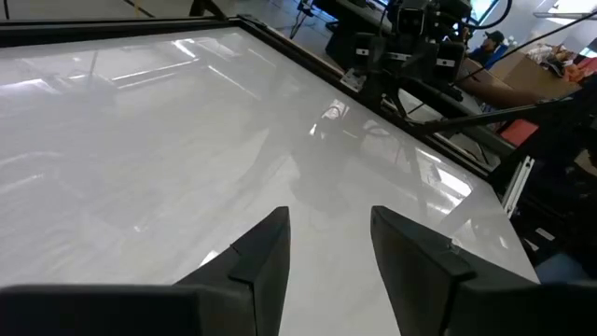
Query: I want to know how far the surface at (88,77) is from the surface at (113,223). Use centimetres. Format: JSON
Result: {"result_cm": 19.1}
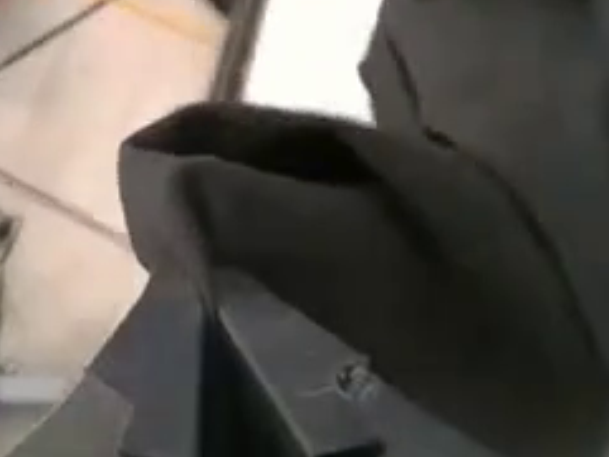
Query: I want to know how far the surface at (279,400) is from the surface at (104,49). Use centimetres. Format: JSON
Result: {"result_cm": 314.2}
